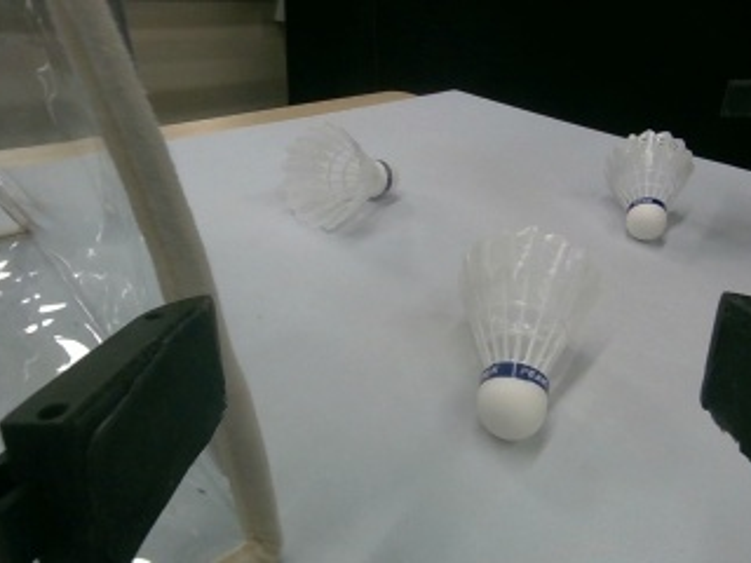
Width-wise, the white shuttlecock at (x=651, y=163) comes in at 5.7 cm.
